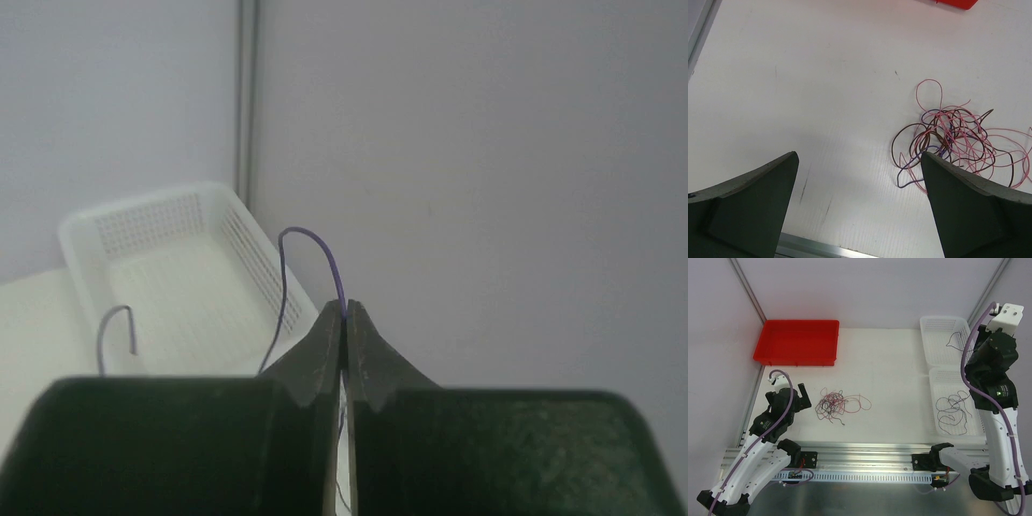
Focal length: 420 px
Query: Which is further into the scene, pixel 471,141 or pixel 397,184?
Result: pixel 397,184
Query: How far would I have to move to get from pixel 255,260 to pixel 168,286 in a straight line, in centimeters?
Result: about 16.0 centimeters
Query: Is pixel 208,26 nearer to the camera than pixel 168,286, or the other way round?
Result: pixel 208,26
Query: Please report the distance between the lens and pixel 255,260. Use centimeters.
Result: about 74.4 centimeters
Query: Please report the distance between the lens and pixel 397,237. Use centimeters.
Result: about 48.7 centimeters
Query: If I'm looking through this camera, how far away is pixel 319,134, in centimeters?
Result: about 55.3 centimeters
